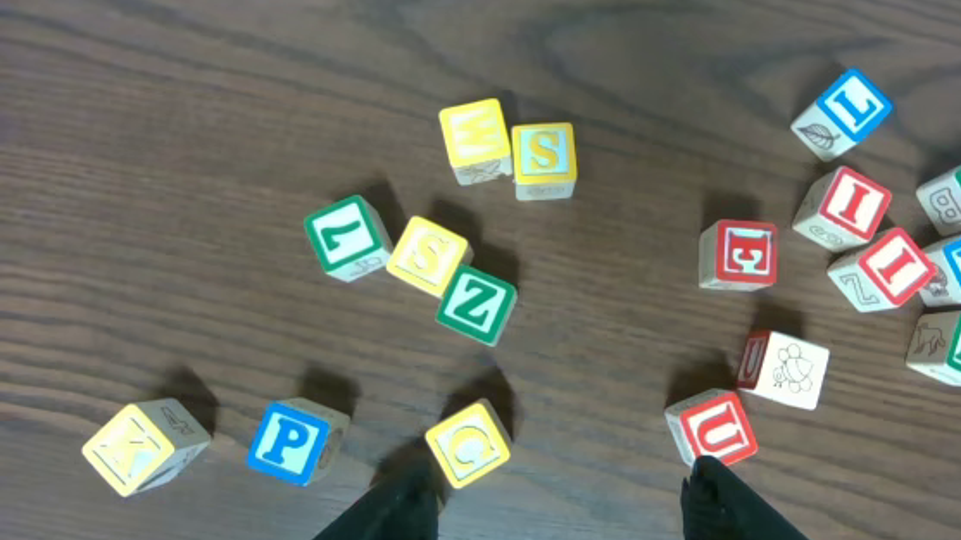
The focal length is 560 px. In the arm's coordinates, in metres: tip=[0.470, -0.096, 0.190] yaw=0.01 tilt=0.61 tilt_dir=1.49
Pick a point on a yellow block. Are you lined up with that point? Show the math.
Yellow block: at (470, 439)
Where the gripper would land if it went straight down: (529, 413)
Error right in the picture: about -0.027 m
Error up in the picture: about -0.009 m
Picture right, in the arm's axes = (cos(yaw), sin(yaw)) = (cos(0.01), sin(0.01)) = (1.000, 0.010)
Picture up, in the arm's axes = (-sin(yaw), cos(yaw)) = (-0.010, 1.000)
Move = error right * picture right + error up * picture up = -0.027 * (1.000, 0.010) + (-0.009) * (-0.010, 1.000) = (-0.027, -0.009) m
Target = tip + move = (0.470, -0.096) + (-0.027, -0.009) = (0.443, -0.105) m
Distance to move = sqrt((-0.027)^2 + (-0.009)^2) = 0.028 m
Lined up (within 0.02 m)? 0.028 >= 0.02, so no
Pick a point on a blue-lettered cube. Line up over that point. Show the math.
Blue-lettered cube: at (301, 430)
Where the gripper would land if it went straight down: (529, 413)
Error right in the picture: about -0.103 m
Error up in the picture: about -0.006 m
Picture right, in the arm's axes = (cos(yaw), sin(yaw)) = (cos(0.01), sin(0.01)) = (1.000, 0.010)
Picture up, in the arm's axes = (-sin(yaw), cos(yaw)) = (-0.010, 1.000)
Move = error right * picture right + error up * picture up = -0.103 * (1.000, 0.010) + (-0.006) * (-0.010, 1.000) = (-0.103, -0.007) m
Target = tip + move = (0.470, -0.096) + (-0.103, -0.007) = (0.367, -0.103) m
Distance to move = sqrt((-0.103)^2 + (-0.007)^2) = 0.103 m
Already lined up (within 0.02 m)? 0.103 >= 0.02, so no
